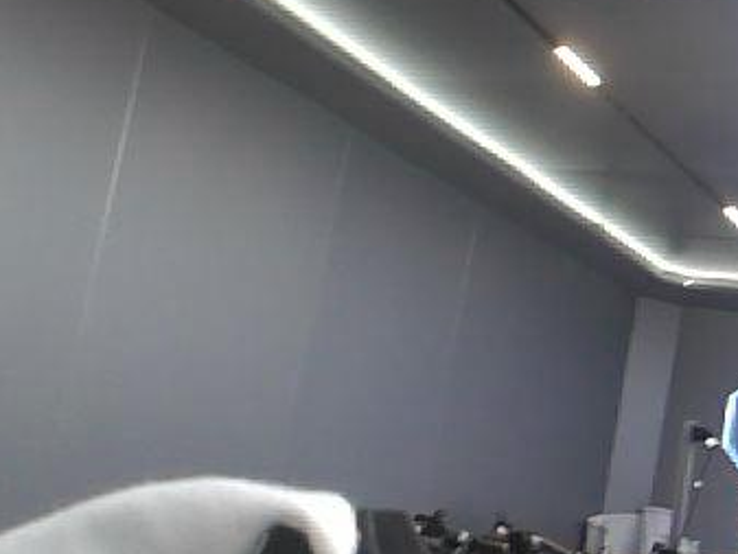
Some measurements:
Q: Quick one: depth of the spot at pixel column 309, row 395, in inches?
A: roughly 144.6 inches
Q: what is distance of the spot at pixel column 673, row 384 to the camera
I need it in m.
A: roughly 5.948 meters
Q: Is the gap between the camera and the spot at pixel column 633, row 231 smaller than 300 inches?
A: yes
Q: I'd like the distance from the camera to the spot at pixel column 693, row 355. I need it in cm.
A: roughly 597.1 centimeters
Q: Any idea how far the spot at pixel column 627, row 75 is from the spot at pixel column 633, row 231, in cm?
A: roughly 197.7 centimeters
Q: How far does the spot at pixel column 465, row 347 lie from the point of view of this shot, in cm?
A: roughly 452.0 centimeters
